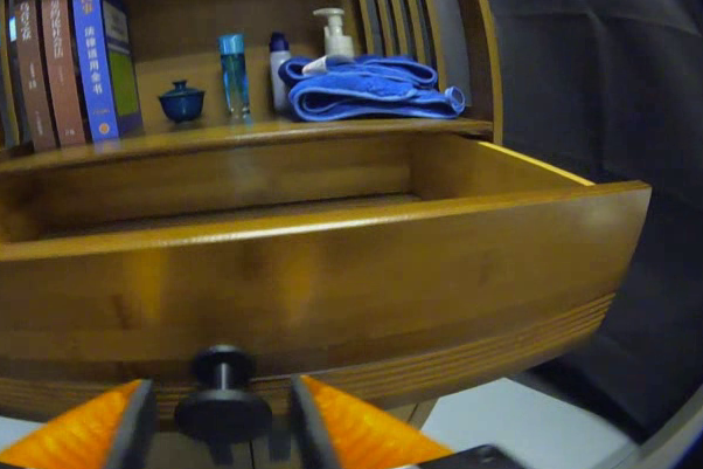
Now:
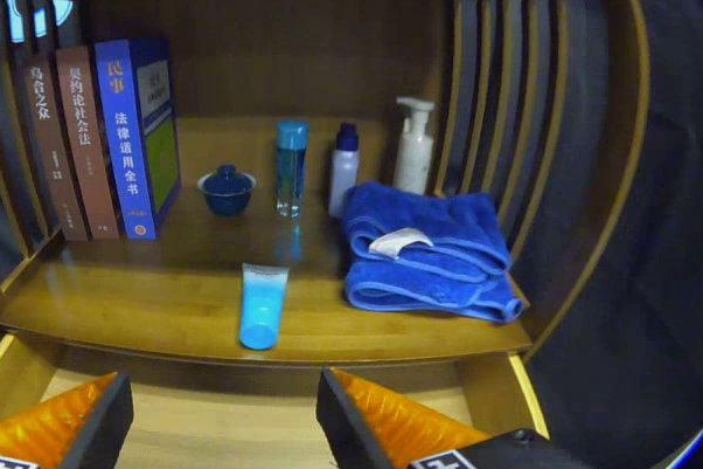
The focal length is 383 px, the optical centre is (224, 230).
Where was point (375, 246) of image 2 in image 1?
[306, 68]
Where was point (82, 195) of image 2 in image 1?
[52, 101]
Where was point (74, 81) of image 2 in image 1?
[53, 9]
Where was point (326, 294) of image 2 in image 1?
[277, 125]
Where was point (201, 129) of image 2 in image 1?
[156, 68]
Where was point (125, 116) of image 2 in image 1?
[93, 29]
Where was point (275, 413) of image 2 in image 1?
hidden
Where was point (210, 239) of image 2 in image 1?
[169, 129]
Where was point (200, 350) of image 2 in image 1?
[158, 146]
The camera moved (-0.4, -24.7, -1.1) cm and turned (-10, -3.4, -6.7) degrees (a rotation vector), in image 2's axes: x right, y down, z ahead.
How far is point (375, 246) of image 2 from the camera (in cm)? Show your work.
Same point in image 1: (306, 68)
Lens distortion: too large to triangulate
Depth ~ 31.7 cm
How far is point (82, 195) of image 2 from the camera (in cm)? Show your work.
Same point in image 1: (52, 101)
Lens distortion: too large to triangulate
Depth ~ 43.0 cm
